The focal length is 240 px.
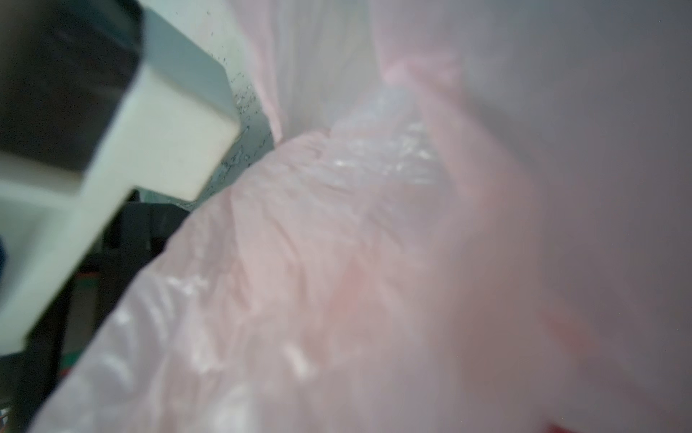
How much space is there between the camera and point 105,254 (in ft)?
0.255

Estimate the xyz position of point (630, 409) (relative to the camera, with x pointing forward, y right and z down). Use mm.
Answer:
(94, 108, 66)

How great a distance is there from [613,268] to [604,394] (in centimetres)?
4.8

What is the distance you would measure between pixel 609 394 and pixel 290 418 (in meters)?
0.123

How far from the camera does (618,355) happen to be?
97mm

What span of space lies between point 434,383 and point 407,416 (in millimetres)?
21

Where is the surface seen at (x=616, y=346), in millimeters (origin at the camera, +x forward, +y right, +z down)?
(98, 107, 45)

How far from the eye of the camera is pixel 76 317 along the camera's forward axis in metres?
0.068

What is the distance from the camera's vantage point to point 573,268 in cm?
10.8

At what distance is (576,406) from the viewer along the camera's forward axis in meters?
0.098

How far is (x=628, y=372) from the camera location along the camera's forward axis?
3.74 inches

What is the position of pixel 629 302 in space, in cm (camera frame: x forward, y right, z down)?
(9.9, 11.3, 2.9)

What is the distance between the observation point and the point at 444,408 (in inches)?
4.48

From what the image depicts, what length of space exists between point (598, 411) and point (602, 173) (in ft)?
0.306

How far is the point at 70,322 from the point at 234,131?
0.226ft

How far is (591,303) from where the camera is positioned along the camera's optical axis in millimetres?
104

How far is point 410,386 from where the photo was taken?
0.079m
